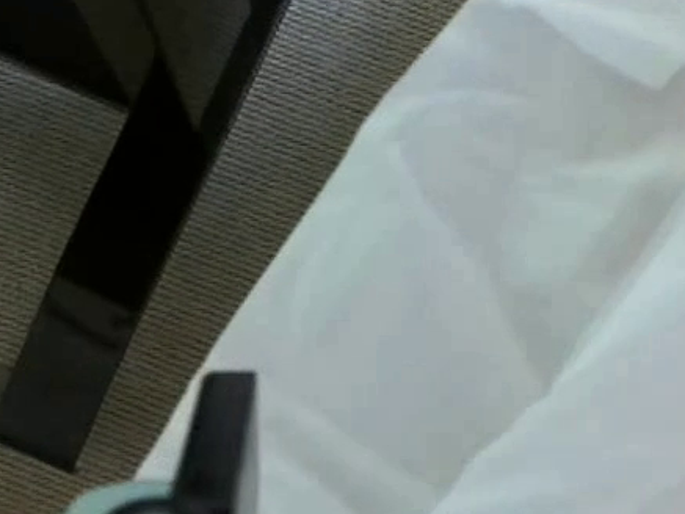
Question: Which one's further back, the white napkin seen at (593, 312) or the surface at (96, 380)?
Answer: surface at (96, 380)

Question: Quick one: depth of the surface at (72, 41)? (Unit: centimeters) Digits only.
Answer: 90.1

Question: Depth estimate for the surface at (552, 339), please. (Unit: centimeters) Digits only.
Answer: 20.1

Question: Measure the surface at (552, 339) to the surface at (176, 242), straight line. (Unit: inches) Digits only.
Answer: 27.7

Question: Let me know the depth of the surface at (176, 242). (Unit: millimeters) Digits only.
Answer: 885

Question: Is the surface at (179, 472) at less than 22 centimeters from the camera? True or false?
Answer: true

